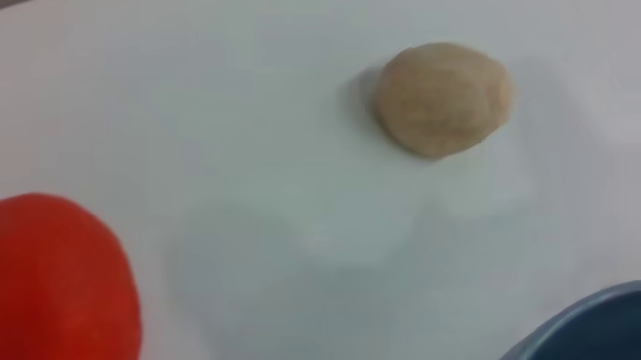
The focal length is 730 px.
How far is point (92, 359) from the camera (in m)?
0.224
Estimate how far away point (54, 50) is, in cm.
33.1
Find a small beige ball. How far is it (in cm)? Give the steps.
Location: (444, 98)
Edge pixels: (384, 132), (498, 62)
Apparent span = sqrt((498 - 384)^2 + (132 - 62)^2) = 134 px
Actual span ≈ 6.4 cm
Depth = focal length * actual span / apparent span = 730 * 6.4 / 134 = 34.9 cm
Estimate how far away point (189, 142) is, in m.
0.331
